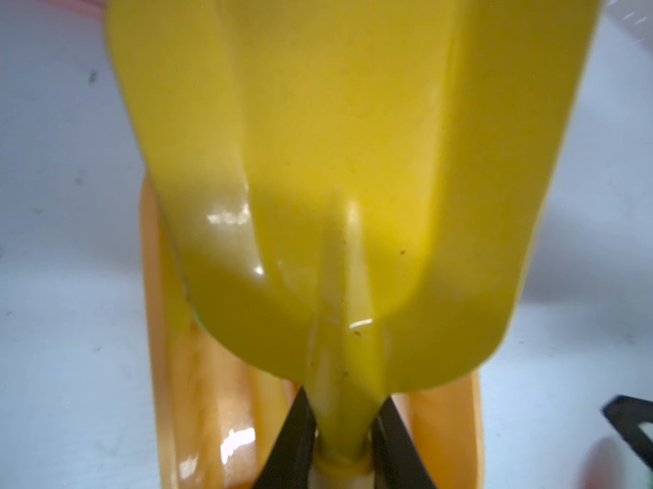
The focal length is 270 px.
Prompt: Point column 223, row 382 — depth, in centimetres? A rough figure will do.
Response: Maybe 17 cm.

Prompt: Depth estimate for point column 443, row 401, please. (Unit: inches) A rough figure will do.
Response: Depth: 7 in.

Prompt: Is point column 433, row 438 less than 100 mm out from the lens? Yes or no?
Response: no

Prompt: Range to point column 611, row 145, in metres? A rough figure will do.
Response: Estimated at 0.35 m.

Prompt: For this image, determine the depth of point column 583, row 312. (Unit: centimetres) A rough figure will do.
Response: Somewhere near 31 cm.

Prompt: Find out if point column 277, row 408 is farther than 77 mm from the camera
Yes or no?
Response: yes

